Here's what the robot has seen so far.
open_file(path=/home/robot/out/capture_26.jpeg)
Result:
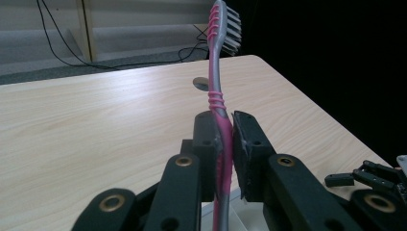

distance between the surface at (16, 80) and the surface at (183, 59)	110 cm
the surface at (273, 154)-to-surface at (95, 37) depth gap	138 cm
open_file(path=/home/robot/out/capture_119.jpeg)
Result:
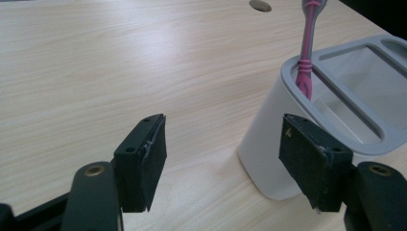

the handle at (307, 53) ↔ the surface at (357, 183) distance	9 cm
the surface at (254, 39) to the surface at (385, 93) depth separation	16 cm
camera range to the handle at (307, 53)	13 cm
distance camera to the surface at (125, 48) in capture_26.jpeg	161 cm
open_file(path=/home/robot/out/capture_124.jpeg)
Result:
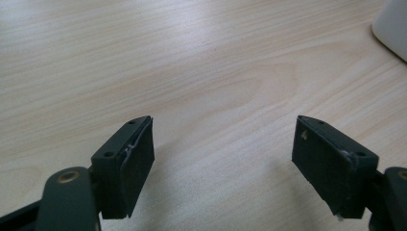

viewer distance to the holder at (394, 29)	15 cm
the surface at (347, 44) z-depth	16 cm
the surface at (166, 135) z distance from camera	12 cm
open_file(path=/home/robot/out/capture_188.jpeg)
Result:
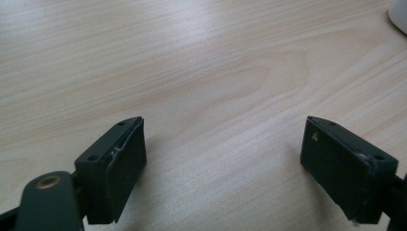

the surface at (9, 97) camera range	12 cm
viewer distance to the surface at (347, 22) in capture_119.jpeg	45 cm
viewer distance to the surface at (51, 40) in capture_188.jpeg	14 cm
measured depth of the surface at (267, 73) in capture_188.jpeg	13 cm
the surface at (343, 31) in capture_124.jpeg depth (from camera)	17 cm
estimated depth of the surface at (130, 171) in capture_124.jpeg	7 cm
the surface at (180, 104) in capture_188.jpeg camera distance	12 cm
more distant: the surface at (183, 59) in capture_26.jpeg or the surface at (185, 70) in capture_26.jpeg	The surface at (183, 59) in capture_26.jpeg
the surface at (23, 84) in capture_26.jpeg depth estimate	34 cm
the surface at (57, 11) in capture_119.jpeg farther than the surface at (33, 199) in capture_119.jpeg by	14 cm
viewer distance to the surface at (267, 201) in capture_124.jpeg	11 cm
